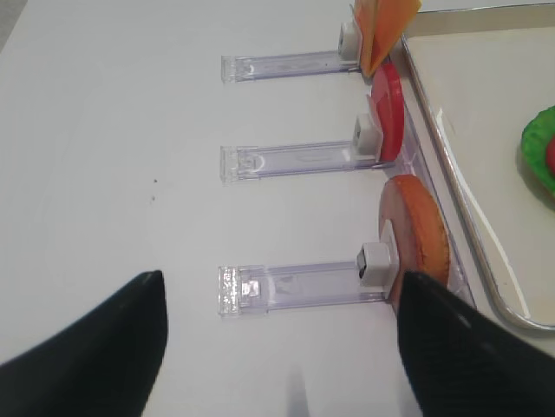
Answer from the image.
Give the 3D distance separating the spot at pixel (16,45) and the spot at pixel (62,382).
0.584m.
Give the 3D distance separating the spot at pixel (284,140) and the spot at pixel (155,254).
0.160m.
Give the 3D distance separating the spot at pixel (501,155) and the spot at pixel (457,270).
0.126m.
